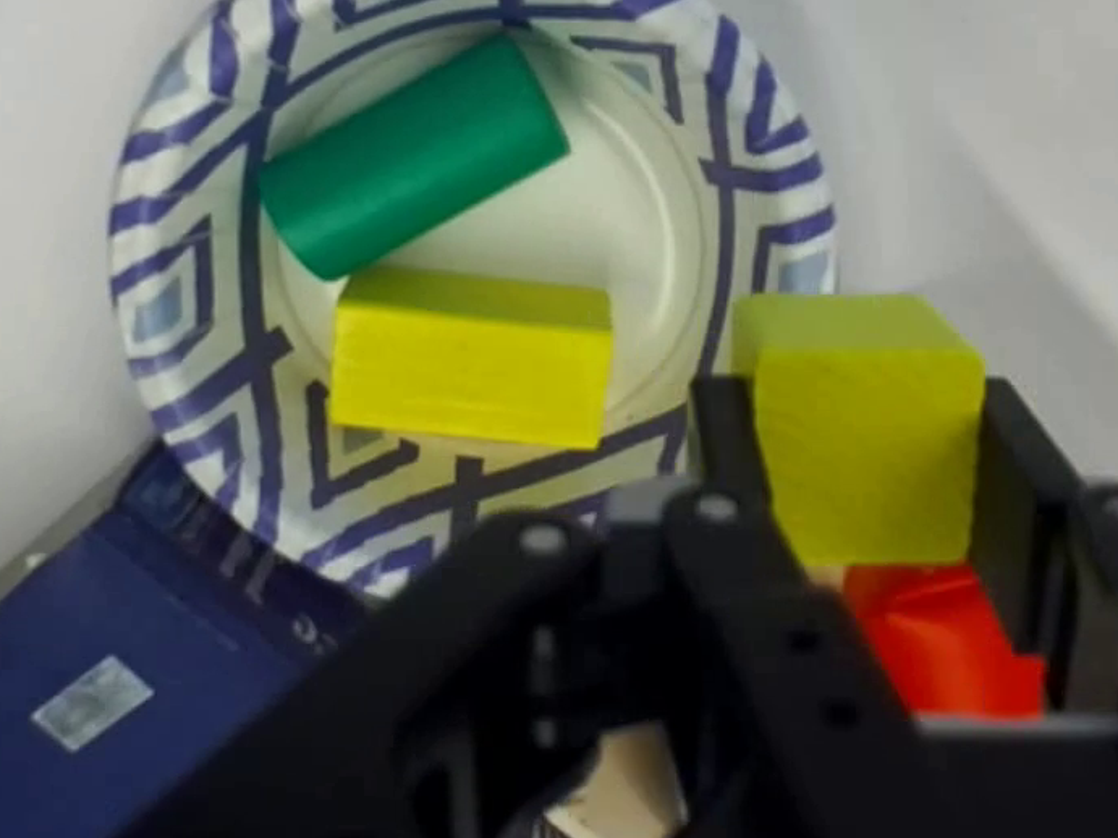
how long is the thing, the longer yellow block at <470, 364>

0.062 meters.

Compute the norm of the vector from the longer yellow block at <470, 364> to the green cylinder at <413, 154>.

0.048 meters.

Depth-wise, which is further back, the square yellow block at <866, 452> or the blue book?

The blue book.

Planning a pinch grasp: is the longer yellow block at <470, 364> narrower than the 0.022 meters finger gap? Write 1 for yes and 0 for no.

0

